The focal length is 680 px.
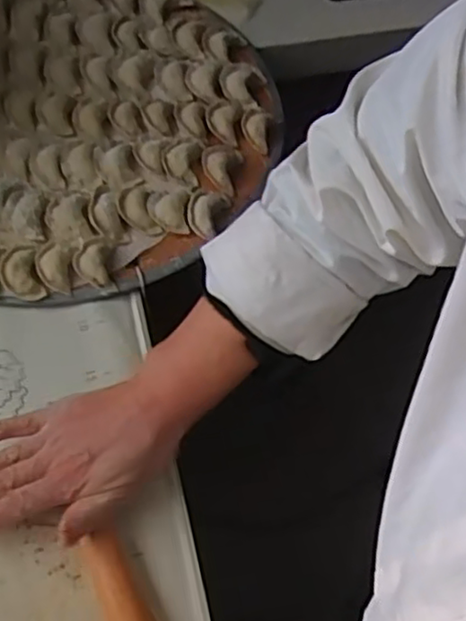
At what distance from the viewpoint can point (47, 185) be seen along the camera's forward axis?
59.9cm

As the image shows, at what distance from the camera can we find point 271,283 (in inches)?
16.11

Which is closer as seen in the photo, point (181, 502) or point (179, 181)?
point (181, 502)

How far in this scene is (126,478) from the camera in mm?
444

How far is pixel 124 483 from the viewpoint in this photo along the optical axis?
0.444 m

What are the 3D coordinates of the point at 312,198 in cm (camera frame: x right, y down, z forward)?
(4.5, -6.4, 39.2)

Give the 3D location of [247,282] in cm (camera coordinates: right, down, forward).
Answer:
(0.8, -1.7, 41.4)

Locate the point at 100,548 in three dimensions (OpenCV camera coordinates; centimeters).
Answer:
(-8.6, 15.3, 43.6)

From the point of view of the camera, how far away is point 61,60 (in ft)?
2.213

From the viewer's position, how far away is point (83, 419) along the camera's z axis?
0.467m

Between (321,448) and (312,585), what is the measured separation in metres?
0.269

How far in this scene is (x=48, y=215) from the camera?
0.574 m

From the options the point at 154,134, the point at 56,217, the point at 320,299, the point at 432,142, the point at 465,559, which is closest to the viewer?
the point at 465,559

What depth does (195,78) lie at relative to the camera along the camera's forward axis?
2.202 feet

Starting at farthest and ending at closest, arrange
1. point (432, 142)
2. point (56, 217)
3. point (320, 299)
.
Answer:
point (56, 217), point (320, 299), point (432, 142)

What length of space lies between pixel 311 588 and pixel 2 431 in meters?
0.630

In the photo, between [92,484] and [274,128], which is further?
[274,128]

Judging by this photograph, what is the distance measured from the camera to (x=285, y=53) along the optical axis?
29.65 inches

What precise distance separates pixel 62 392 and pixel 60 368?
0.018 m

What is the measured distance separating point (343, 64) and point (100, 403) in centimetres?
50.9

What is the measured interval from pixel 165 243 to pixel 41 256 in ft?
0.349

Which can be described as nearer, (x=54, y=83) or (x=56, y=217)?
(x=56, y=217)

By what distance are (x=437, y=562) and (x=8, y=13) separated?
0.680 m
